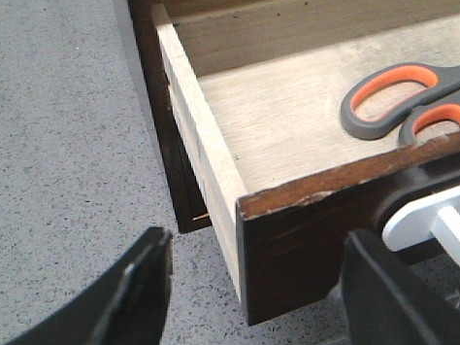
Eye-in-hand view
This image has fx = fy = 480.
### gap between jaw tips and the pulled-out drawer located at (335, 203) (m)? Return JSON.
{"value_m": 0.051}

